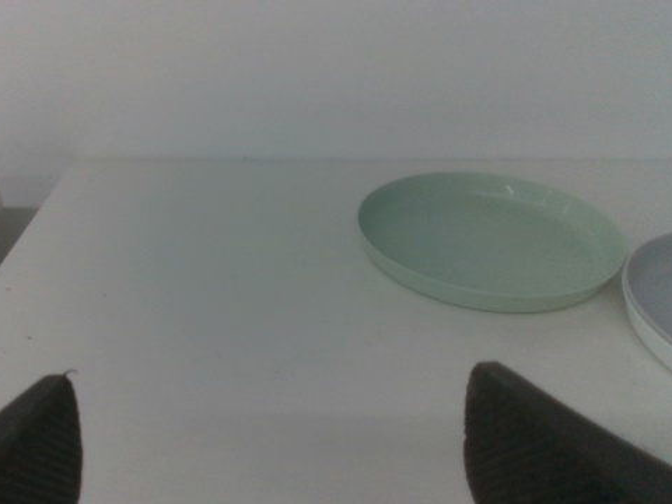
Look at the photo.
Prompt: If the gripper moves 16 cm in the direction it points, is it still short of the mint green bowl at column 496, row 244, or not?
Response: yep

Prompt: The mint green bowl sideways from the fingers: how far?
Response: right: 17.9 cm

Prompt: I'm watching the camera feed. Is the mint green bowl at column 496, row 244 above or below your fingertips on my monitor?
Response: above

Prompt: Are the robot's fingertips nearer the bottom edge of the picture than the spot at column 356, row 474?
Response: nope

